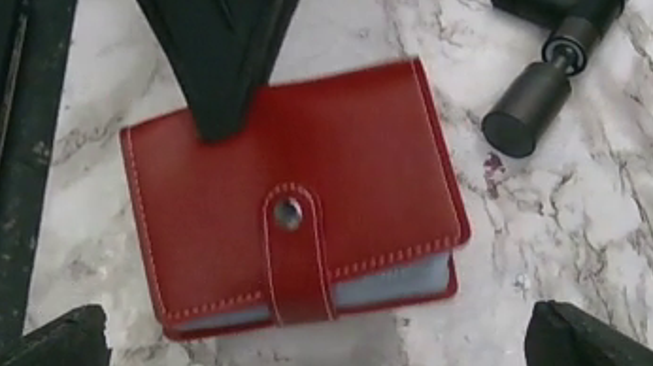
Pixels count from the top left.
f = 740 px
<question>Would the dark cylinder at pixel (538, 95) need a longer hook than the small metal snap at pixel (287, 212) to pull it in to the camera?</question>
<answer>yes</answer>
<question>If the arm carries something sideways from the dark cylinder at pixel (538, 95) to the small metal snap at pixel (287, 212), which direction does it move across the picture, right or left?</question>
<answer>left</answer>
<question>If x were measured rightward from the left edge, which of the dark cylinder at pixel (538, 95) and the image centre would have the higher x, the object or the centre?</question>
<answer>the object</answer>
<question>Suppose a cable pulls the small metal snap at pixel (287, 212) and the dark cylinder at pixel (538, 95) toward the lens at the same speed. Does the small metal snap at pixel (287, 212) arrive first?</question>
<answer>yes</answer>
